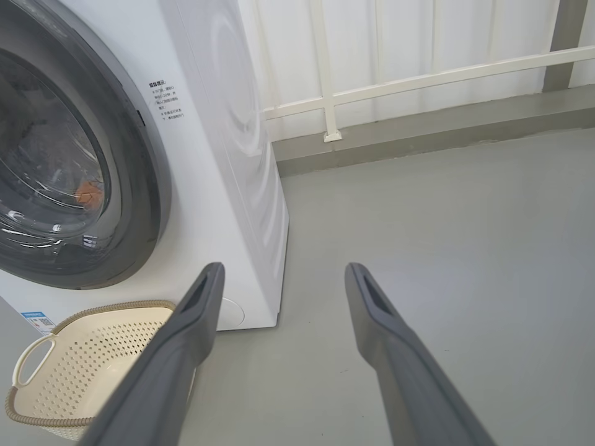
nearest pick (point (567,152), point (211,399))	point (211,399)
depth at point (343,232)	77.7 centimetres
point (251,301) depth	51.7 centimetres
point (504,194) observed depth	76.2 centimetres
